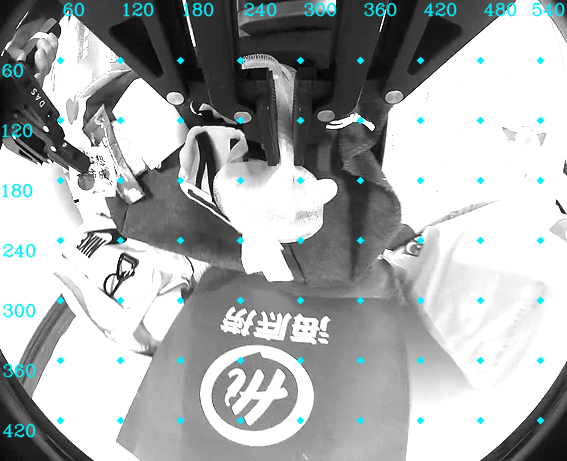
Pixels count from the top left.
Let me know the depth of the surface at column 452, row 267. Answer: 139 mm.
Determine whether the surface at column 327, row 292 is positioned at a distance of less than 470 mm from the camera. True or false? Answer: True.
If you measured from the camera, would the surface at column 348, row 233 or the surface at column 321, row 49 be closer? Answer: The surface at column 321, row 49.
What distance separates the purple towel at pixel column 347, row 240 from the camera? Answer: 193 mm.
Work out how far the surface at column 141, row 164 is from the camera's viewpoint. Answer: 211 mm.
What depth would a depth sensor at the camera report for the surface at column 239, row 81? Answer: 64 mm.
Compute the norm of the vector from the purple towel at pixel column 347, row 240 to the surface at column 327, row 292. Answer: 53 mm.
